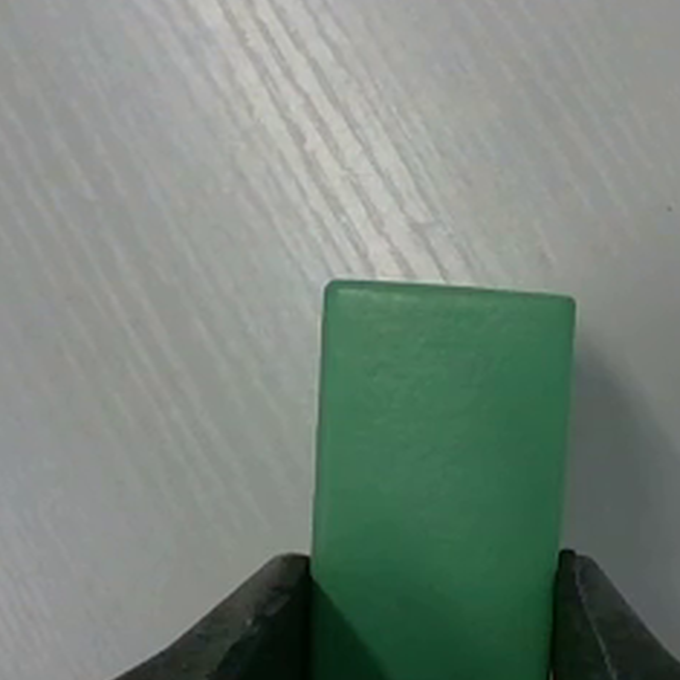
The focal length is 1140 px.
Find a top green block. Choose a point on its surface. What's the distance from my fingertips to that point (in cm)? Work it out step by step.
Where the fingertips would meet: pixel (429, 580), depth ≈ 14.9 cm
Top green block: pixel (444, 383), depth ≈ 13.7 cm
Forward = object depth - fingertip depth = 13.7 - 14.9 = -1.2 cm
Right of the fingertips ≈ 0.2 cm
Down from the fingertips ≈ -2.5 cm
Total distance = sqrt(forward^2 + right^2 + down^2) = sqrt((-1.2)^2 + 0.2^2 + (-2.5)^2) = 2.8 cm
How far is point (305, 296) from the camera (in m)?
0.213
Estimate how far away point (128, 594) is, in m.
0.219
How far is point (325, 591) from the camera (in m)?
0.139
